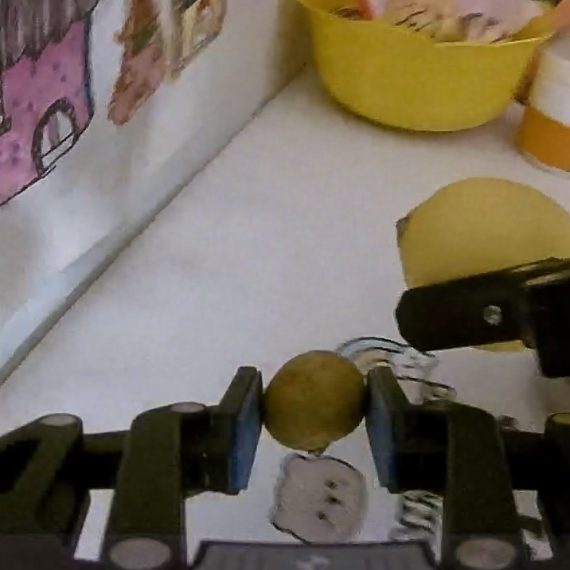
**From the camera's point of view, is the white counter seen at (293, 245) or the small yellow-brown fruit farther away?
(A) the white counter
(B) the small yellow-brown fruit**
A

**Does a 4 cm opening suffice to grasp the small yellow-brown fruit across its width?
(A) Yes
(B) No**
A

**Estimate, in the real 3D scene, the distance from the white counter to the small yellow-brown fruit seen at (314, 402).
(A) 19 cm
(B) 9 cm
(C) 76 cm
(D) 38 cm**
A

